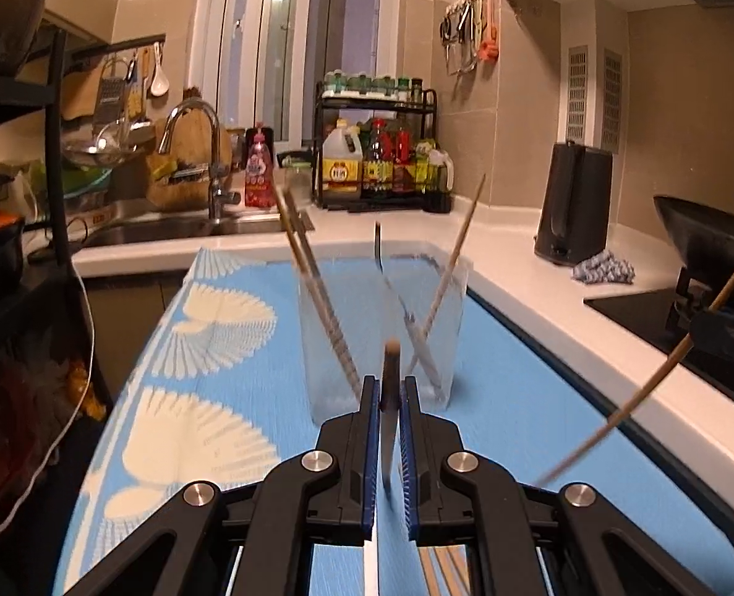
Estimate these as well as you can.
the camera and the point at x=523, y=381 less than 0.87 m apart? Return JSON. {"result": true}
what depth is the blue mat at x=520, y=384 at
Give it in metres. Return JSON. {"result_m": 0.408}
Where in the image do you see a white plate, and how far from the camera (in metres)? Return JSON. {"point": null, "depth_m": null}
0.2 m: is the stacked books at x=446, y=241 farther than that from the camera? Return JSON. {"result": null}
